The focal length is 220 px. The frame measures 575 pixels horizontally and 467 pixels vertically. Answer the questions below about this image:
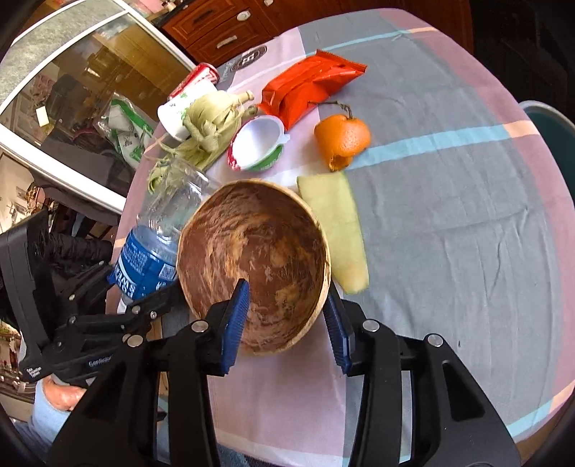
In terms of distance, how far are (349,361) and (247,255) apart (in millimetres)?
102

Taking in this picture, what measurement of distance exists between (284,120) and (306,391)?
0.204 m

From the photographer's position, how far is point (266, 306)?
0.444 ft

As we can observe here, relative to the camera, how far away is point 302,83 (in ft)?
0.536

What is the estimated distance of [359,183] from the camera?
13.9cm

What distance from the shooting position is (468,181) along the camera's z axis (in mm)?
102

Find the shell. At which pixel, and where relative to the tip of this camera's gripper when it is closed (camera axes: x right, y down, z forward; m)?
[255, 259], offset (-0.021, -0.018, 0.019)

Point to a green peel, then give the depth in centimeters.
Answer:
(336, 230), 13.0 centimeters

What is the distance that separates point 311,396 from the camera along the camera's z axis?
0.346ft

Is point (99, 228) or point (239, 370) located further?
point (99, 228)

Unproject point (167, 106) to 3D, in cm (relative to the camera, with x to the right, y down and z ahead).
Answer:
(-16.0, -17.1, 23.7)

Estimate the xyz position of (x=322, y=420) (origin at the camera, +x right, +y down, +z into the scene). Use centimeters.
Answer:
(2.3, 11.4, 9.6)

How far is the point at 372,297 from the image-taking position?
0.368 feet

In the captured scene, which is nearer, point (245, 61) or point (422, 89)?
point (422, 89)

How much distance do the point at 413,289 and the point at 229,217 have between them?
0.122m

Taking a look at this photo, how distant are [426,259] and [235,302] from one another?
4.07 inches

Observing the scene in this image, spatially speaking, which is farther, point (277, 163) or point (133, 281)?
point (277, 163)

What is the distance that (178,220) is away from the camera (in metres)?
0.158

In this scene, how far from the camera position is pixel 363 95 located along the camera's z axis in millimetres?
163
